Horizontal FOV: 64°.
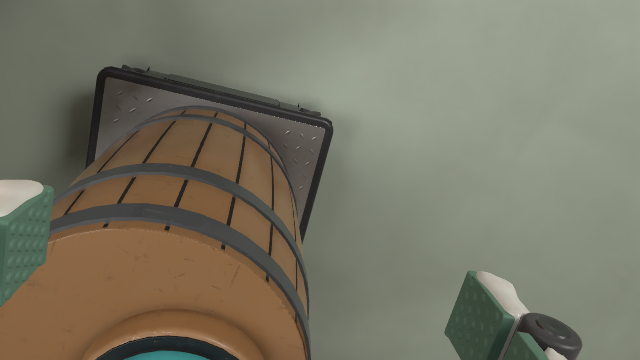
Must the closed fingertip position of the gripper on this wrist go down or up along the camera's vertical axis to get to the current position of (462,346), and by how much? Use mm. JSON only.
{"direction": "down", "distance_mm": 23}

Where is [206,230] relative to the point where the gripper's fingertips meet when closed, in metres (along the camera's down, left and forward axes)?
(0.026, 0.097, 0.363)

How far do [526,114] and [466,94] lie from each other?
165mm

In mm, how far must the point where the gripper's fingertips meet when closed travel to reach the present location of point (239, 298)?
390

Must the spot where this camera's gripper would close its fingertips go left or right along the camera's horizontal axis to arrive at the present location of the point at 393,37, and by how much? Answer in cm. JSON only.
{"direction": "right", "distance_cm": 18.3}

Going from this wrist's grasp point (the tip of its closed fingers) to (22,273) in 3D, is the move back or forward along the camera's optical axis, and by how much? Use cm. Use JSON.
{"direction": "back", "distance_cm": 2.3}

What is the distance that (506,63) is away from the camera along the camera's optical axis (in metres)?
1.222

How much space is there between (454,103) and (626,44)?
1.420 ft

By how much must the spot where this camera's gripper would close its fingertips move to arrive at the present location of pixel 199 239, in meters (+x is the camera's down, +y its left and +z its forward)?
(0.033, 0.100, 0.349)

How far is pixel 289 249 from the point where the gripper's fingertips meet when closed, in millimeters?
502

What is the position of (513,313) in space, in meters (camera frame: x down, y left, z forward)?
(0.034, -0.050, 0.132)

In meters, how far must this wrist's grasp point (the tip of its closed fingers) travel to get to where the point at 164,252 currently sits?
0.376

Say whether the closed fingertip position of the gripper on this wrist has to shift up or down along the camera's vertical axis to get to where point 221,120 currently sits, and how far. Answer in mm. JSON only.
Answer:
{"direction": "up", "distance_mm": 128}

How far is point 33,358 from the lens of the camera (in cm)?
51.9

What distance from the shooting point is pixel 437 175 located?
1299 millimetres

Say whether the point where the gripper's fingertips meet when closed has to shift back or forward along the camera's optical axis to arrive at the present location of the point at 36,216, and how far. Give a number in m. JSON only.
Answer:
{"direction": "back", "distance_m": 0.021}

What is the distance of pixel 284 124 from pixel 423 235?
52.2 cm

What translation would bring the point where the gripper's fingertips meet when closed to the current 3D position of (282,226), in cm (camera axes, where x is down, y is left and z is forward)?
(3.5, 3.2, 50.8)

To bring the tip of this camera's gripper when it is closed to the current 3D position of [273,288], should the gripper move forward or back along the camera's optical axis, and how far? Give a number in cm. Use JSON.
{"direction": "forward", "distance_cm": 37.4}

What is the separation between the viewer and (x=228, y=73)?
116.7 centimetres
